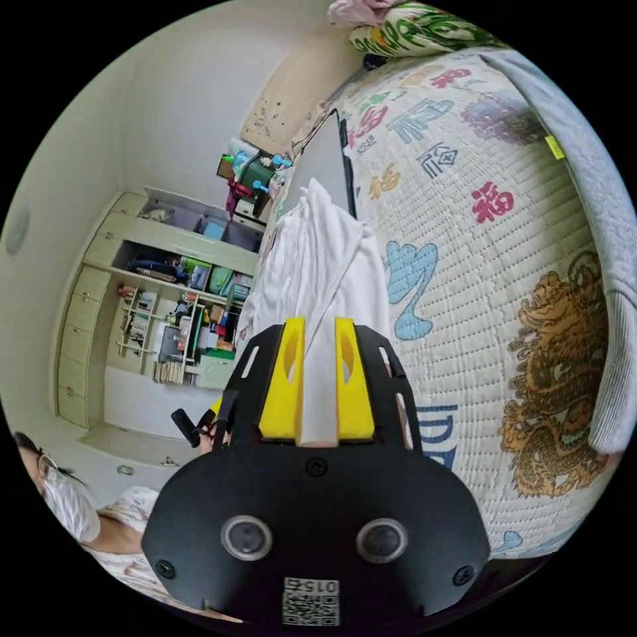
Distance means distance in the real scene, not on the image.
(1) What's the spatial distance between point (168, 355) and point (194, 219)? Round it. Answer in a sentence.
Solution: The distance is about 264 cm.
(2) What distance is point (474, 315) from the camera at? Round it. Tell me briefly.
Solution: Roughly 16 cm from the viewpoint.
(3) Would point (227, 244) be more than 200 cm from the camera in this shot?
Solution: yes
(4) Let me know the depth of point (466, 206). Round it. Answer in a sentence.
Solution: That's 17 cm.
